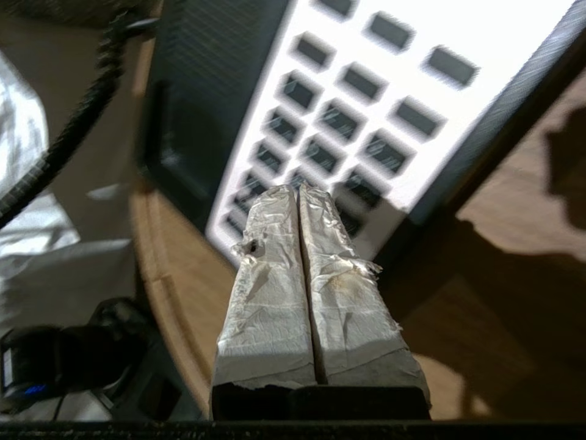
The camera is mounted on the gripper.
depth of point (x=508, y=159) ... 15 cm.
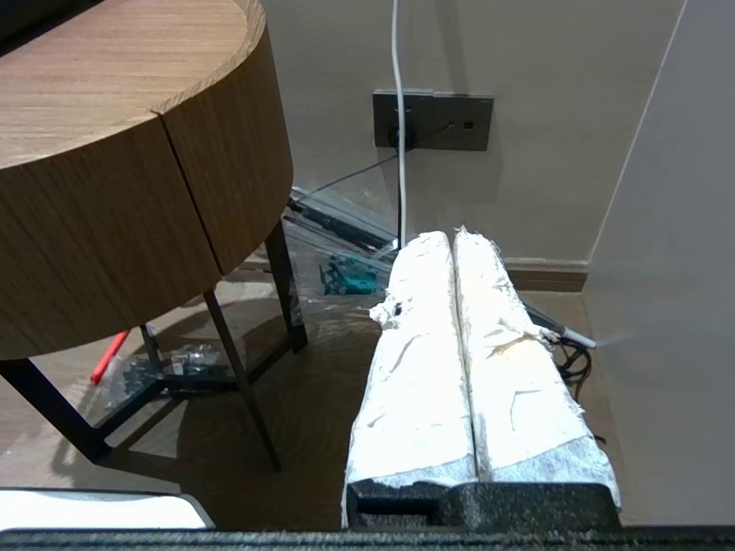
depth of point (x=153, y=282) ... 39 cm.
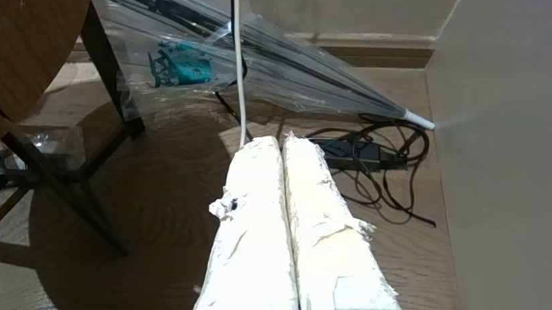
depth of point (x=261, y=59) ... 71 cm.
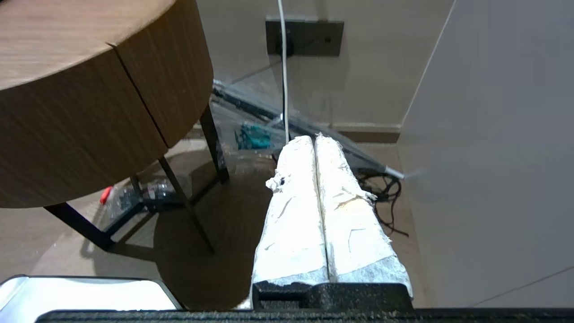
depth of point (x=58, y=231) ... 79 cm.
